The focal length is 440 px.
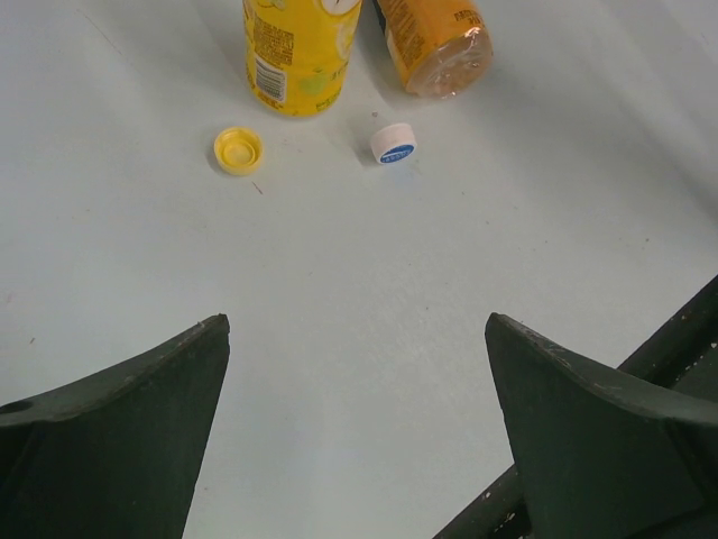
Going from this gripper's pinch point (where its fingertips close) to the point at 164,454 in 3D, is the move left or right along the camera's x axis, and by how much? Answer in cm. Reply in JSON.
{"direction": "left", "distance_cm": 4.4}

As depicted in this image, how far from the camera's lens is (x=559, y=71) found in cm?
37.4

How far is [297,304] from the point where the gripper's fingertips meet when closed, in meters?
0.13

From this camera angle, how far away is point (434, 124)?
33.1 centimetres

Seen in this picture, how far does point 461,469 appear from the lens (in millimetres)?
264

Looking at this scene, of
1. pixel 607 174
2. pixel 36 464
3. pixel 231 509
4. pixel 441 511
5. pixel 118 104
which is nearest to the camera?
pixel 36 464

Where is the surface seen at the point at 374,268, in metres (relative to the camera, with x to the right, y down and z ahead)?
(0.007, -0.003, 0.288)

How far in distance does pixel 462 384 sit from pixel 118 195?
244 millimetres

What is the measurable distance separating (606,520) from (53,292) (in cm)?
27.5

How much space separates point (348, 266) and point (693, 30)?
432mm

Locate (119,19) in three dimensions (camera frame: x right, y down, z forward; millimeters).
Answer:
(-168, -175, 299)

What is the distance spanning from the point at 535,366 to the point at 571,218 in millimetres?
263

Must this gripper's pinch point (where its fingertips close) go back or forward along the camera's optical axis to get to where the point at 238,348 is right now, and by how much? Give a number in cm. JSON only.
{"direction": "forward", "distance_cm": 10.7}

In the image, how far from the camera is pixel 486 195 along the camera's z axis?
0.32 meters

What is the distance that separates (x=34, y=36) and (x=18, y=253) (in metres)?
0.15

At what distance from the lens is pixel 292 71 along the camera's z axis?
0.26 m

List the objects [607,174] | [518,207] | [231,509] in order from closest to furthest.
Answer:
[231,509] → [518,207] → [607,174]

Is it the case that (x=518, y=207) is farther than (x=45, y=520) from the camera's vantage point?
Yes

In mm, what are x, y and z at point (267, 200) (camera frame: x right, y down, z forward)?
(-62, -47, 286)

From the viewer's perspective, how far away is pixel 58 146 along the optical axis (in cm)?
26.6

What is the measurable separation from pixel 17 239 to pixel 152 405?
8.59 inches

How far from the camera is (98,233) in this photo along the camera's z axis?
257mm

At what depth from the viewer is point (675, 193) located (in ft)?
1.20

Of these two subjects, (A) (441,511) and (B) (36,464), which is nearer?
(B) (36,464)

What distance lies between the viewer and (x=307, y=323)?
0.883ft

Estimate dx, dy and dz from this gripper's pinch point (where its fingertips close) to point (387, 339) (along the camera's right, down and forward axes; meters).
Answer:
(0.017, 0.024, 0.127)
